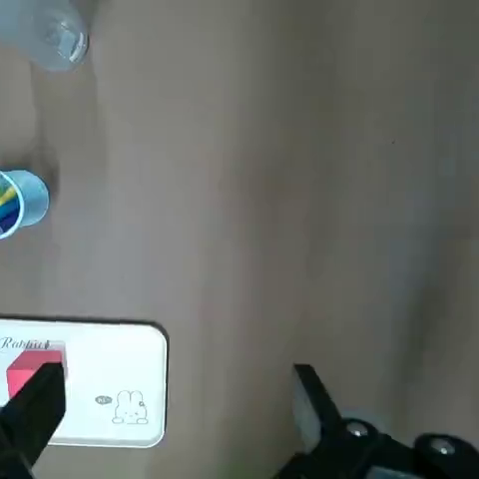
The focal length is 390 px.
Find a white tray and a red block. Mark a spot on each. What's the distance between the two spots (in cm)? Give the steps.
White tray: at (114, 361), depth ≈ 62.9 cm
Red block: at (27, 363), depth ≈ 58.2 cm
Difference across the image ≈ 12.2 cm
Depth difference = 62.9 - 58.2 = 4.7 cm
Straight-line distance = √(difference across the image² + depth difference²) = √(12.2² + 4.7²) = 13.1 cm
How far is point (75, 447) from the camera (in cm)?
65.9
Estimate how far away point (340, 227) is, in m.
0.592
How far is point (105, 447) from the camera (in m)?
0.660
